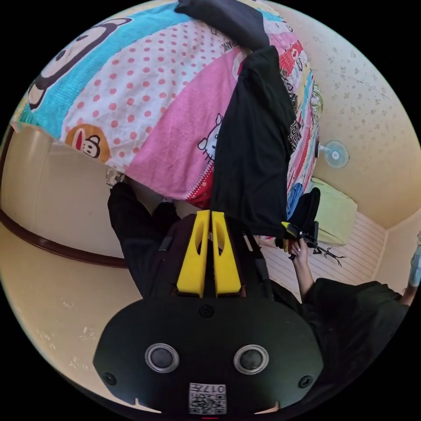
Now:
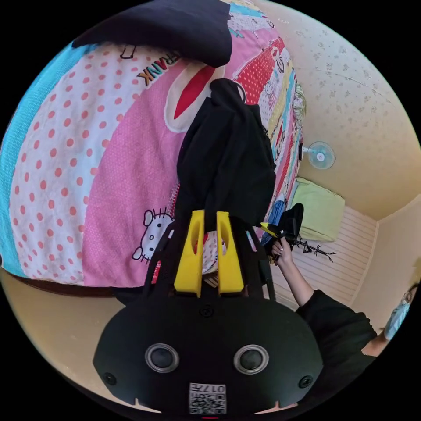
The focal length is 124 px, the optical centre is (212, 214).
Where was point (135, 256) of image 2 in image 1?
[198, 145]
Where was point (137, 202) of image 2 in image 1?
[214, 105]
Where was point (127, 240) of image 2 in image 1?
[200, 125]
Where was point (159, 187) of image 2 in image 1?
[227, 106]
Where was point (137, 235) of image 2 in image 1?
[206, 127]
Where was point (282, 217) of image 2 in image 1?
[300, 200]
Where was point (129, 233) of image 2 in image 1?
[203, 121]
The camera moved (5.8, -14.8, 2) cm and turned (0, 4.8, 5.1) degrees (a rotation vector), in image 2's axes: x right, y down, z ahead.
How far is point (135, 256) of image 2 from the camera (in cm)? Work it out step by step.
Same point in image 1: (198, 145)
Lens distortion: too large to triangulate
Depth ≈ 13.5 cm
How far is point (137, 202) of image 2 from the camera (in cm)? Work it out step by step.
Same point in image 1: (214, 105)
Lens distortion: too large to triangulate
Depth ≈ 12.1 cm
